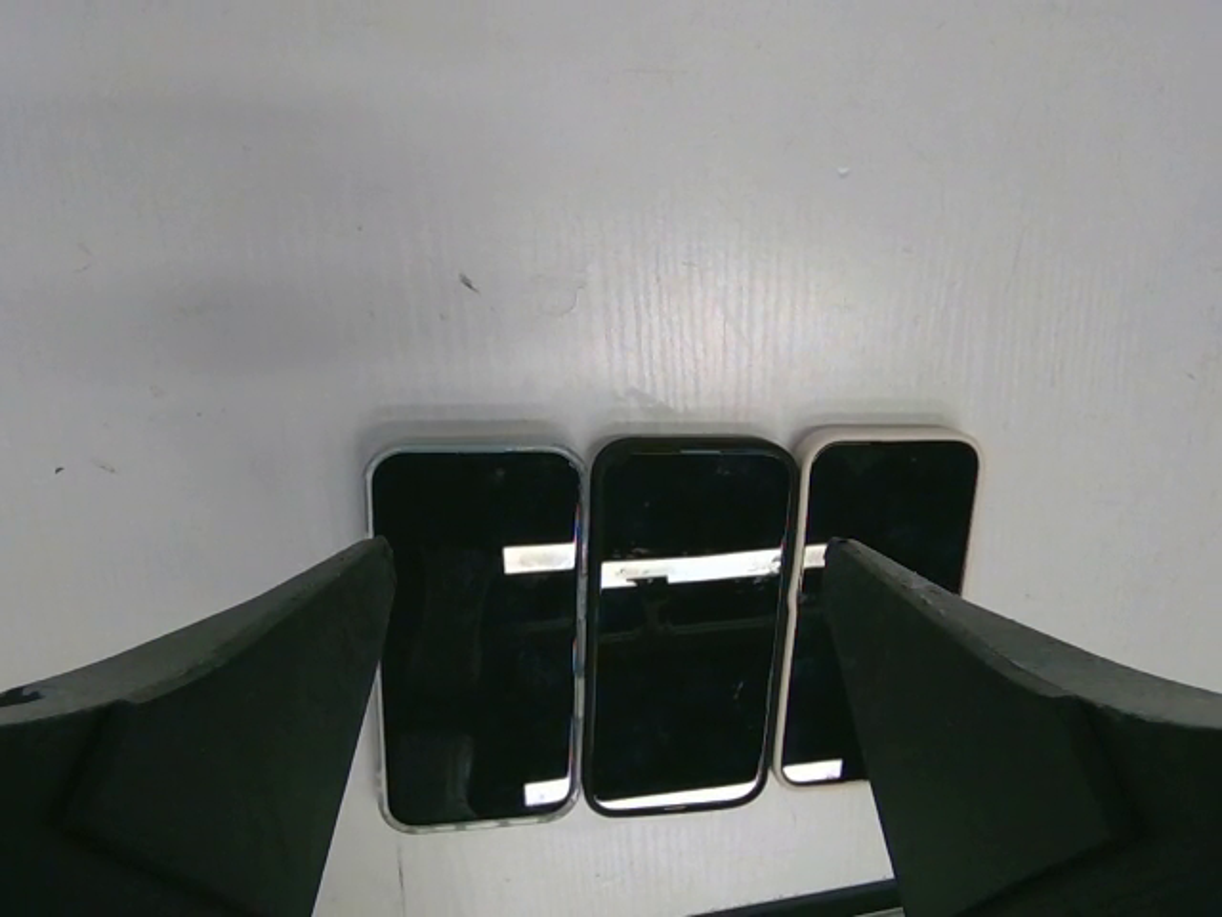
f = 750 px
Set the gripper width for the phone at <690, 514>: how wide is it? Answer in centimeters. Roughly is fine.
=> about 7cm
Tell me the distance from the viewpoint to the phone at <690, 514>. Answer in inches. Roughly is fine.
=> about 11in
